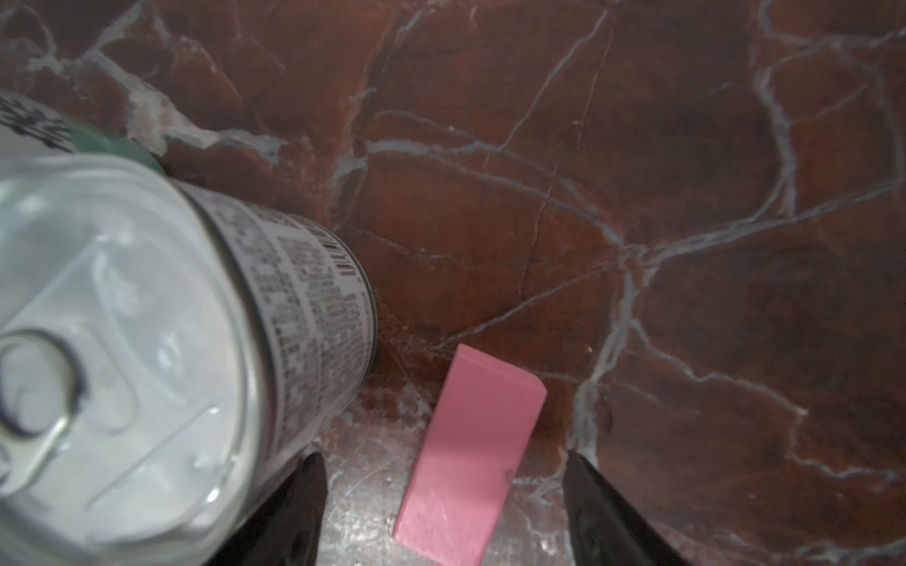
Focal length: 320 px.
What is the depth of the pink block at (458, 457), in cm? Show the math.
True size ≈ 2.8 cm
Edges: (424, 444), (512, 478)
Size in the image = √((512 − 424)² + (478 − 444)²) = 94 px
Distance = focal length × true size ÷ size in the image = 320 × 2.8 ÷ 94 = 9.5 cm
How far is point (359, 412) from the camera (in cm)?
11.5
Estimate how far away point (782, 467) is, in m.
0.101
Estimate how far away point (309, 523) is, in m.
0.083
